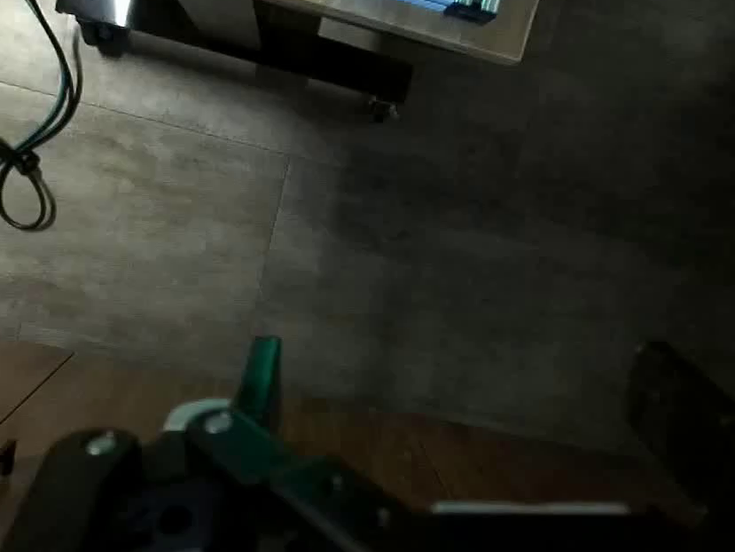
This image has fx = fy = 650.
Q: Could you estimate how far the spot at (716,74) is from the camera?
A) 95cm B) 133cm
A: B
Q: Camera-to-spot at (335,172) range?
A) 64cm B) 128cm
A: B
Q: What distance is the spot at (365,252) from the camera at?
A) 59cm B) 132cm C) 88cm
A: B
Q: Range to the spot at (501,301)?
A) 30cm B) 64cm C) 137cm
A: C
Q: What's the camera depth reading for the spot at (342,219)?
A) 203cm B) 83cm C) 130cm
A: C
